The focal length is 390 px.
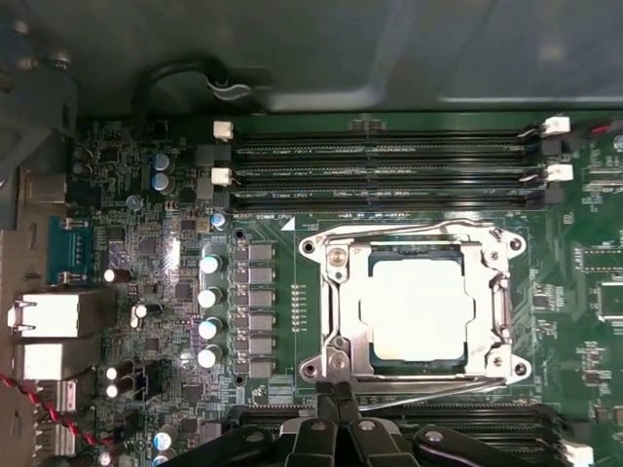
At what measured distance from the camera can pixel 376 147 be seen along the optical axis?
17.8 cm

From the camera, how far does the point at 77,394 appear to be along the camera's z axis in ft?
0.529

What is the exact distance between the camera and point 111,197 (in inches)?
7.11

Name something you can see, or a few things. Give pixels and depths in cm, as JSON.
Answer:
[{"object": "cpu cover", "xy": [343, 302], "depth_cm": 16.9}]

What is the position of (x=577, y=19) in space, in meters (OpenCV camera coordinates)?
(0.081, -0.067, 0.117)

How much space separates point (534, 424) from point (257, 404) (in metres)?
0.121

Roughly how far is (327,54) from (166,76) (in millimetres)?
60

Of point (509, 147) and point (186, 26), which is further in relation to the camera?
point (509, 147)

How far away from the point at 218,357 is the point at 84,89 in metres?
0.125

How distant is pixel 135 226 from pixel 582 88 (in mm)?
206

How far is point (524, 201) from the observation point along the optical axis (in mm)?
172

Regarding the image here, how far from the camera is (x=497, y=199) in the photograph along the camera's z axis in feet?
0.570

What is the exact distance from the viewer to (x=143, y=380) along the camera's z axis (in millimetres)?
164

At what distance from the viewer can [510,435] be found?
0.165 m

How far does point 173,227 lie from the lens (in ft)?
0.587

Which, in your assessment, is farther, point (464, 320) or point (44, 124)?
point (464, 320)

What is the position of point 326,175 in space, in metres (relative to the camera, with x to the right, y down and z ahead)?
(0.007, -0.029, 0.177)

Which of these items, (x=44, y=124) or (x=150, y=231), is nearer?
(x=44, y=124)
